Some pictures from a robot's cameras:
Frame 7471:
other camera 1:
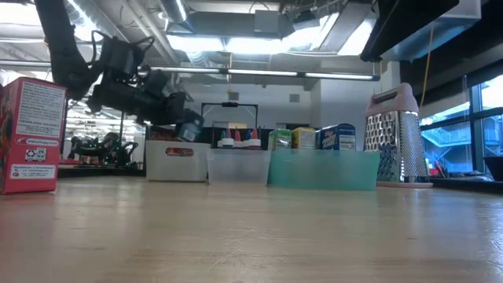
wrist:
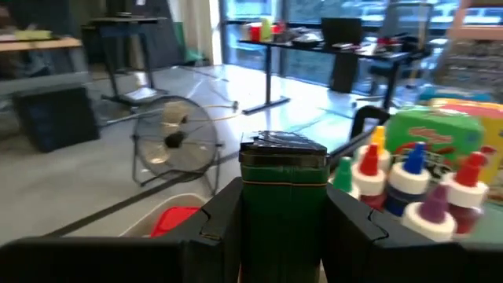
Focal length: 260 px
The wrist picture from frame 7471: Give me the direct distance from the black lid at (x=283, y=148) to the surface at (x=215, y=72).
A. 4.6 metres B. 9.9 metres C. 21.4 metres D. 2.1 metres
A

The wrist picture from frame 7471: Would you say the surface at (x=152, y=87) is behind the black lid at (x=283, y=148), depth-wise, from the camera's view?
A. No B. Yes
B

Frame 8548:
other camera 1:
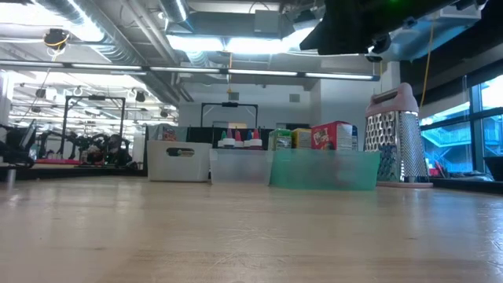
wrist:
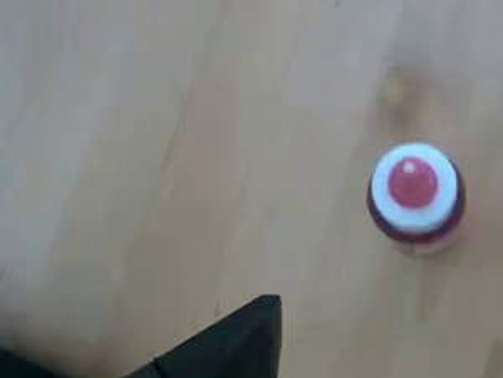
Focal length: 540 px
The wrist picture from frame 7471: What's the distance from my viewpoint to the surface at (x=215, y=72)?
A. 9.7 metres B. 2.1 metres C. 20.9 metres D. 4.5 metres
D

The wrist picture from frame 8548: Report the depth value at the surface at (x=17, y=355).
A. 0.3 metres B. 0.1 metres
A

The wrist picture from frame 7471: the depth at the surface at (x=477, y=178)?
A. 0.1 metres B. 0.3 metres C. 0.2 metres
C

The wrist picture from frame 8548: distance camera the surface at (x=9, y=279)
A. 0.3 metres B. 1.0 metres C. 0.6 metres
A

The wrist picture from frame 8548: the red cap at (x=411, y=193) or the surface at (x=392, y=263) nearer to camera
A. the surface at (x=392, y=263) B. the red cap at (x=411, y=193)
B

